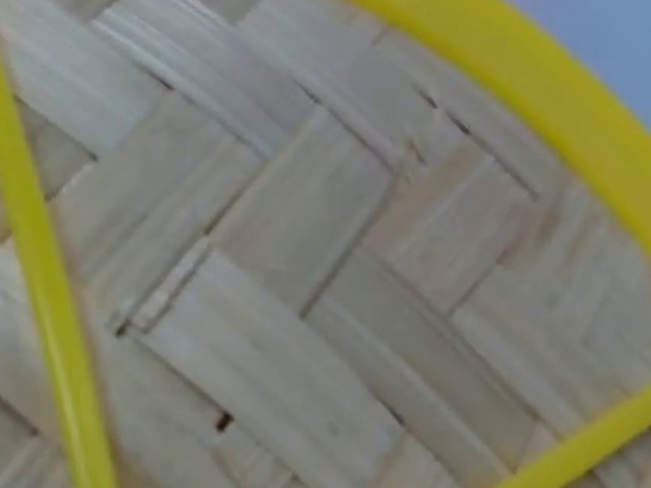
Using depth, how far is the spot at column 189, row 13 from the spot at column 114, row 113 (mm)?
16 mm

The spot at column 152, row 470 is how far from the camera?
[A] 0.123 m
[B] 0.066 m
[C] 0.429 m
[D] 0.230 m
A

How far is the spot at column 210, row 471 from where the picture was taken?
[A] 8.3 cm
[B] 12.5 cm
B

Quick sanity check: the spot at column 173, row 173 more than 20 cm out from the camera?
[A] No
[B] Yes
A

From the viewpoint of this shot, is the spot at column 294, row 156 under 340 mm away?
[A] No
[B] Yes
B

